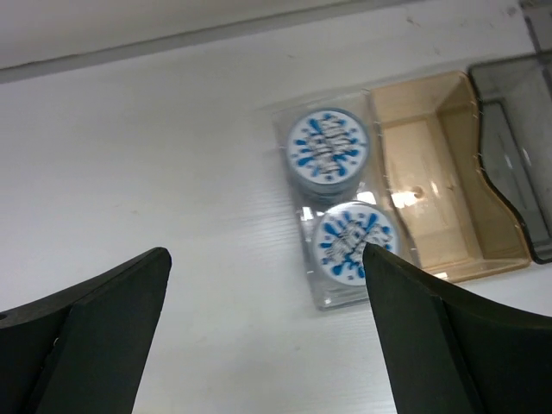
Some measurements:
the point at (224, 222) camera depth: 33 cm.
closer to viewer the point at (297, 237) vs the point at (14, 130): The point at (297, 237).
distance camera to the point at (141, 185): 35 cm.
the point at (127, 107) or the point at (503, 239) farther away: The point at (127, 107).
